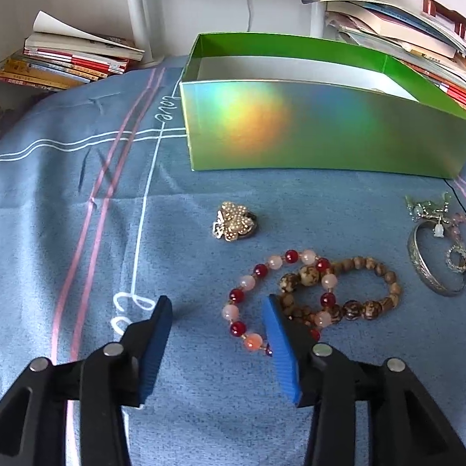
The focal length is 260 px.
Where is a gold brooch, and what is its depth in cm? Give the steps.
Pixel: (235, 226)
Edges: (230, 241), (241, 205)
Size in pixels = sqrt((241 - 230)^2 + (241 - 205)^2) = 38 px
Actual size ≈ 2.2 cm
Depth = focal length * actual size / size in pixels = 260 * 2.2 / 38 = 15.1 cm
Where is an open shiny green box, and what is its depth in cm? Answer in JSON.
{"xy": [325, 125], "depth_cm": 15.3}
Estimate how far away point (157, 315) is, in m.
0.101
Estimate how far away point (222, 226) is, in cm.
14.8
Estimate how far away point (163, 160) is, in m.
0.207
